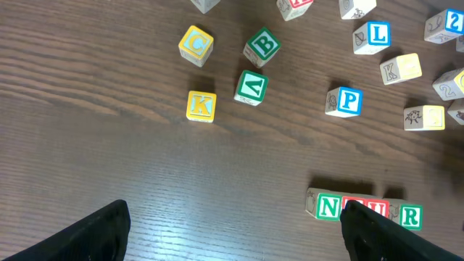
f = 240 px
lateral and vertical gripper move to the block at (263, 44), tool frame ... right by 1.4 inches, then up by 1.7 inches
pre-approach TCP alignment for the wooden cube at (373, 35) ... right by 6.7 inches, then up by 2.0 inches
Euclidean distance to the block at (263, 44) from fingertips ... 8.7 inches
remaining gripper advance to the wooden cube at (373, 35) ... 9.4 inches
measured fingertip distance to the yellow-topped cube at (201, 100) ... 7.1 inches
